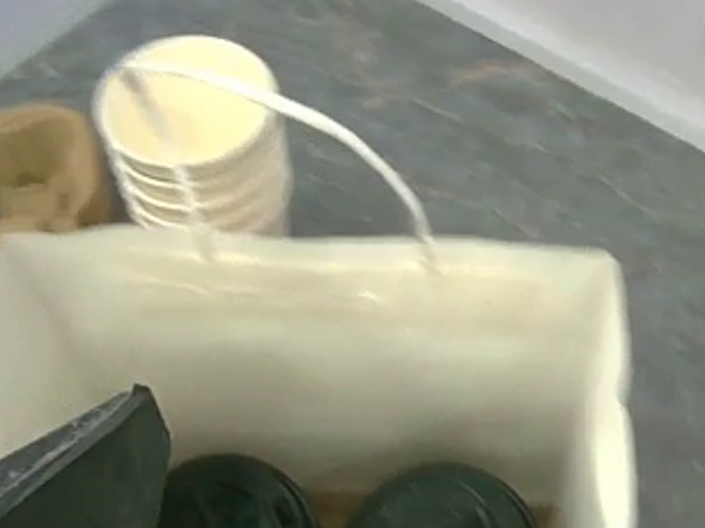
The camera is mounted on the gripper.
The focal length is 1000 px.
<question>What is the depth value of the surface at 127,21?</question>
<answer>about 82.0 centimetres</answer>
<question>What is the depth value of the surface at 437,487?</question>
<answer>about 42.4 centimetres</answer>
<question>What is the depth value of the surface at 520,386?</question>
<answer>about 39.8 centimetres</answer>
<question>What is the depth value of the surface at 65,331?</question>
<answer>about 38.1 centimetres</answer>
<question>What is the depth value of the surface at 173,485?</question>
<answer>about 43.7 centimetres</answer>
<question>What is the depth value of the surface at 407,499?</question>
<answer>about 42.4 centimetres</answer>
